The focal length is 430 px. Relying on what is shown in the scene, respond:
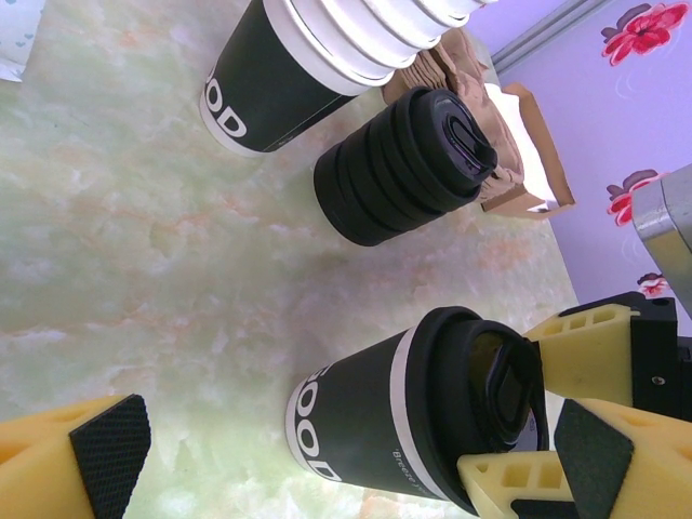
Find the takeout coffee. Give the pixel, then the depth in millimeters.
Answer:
(400, 423), 173 millimeters

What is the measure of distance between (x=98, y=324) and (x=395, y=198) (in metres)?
0.19

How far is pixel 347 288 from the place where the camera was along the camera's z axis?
1.062 feet

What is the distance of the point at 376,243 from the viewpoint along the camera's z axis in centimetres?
35.5

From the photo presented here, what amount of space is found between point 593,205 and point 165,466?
767 mm

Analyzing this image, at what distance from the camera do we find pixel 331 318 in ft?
0.99

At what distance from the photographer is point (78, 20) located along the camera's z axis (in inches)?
9.63

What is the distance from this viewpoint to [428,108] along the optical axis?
269 mm

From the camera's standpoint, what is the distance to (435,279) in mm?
411

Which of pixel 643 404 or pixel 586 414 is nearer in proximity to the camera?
pixel 586 414

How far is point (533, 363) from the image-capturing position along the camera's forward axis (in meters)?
0.20

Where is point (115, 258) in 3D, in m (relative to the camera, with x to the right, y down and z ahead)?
(-0.117, 0.000, 0.214)

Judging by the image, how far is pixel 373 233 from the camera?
13.11 inches

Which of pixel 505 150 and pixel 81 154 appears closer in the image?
pixel 81 154

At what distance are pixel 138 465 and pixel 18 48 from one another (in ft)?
0.75

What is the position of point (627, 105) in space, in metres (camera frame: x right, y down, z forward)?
(0.472, -0.258, 0.705)

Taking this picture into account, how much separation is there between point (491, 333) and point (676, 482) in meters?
0.13
